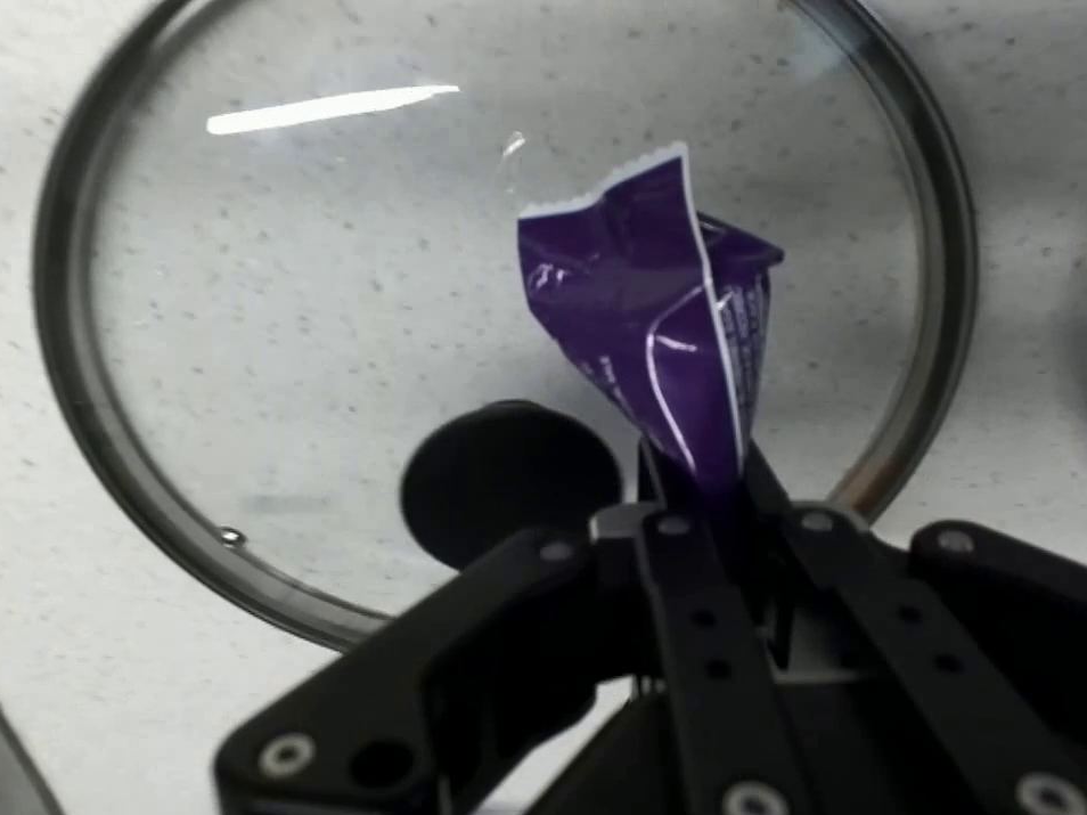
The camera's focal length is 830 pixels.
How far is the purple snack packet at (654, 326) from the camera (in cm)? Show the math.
Physical span ≈ 3.7 cm
Opposite edges: (593, 382), (753, 236)
Span in pixels = sqrt((753 - 593)^2 + (382 - 236)^2) = 217 px
Depth = focal length * physical span / span in pixels = 830 * 3.7 / 217 = 14.2 cm
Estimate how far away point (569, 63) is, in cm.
21.7
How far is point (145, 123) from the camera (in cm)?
22.2
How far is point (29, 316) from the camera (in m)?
0.254
